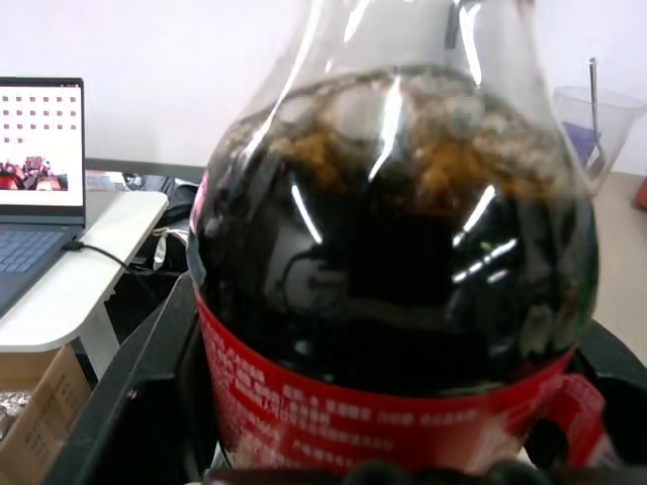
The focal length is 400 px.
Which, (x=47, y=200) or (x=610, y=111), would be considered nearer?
(x=610, y=111)

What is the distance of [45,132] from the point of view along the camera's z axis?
63.5 centimetres

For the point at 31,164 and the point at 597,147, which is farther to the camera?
the point at 31,164

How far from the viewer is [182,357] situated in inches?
2.43

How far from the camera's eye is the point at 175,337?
0.212 ft

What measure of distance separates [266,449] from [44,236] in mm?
717

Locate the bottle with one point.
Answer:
(394,274)

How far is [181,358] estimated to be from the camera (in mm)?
61

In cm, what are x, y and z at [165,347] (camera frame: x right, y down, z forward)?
(-2.5, 1.6, 6.3)

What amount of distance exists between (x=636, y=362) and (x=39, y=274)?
0.668 metres

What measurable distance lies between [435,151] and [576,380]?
0.142ft

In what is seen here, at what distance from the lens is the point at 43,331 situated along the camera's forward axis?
0.484 m

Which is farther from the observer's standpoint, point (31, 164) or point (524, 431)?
point (31, 164)

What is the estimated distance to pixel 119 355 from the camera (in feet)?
0.204

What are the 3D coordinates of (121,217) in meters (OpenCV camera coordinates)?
(-0.358, -0.046, 0.710)

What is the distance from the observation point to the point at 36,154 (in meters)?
0.641

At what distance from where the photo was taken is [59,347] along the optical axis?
487mm

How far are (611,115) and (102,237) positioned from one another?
72.9 centimetres
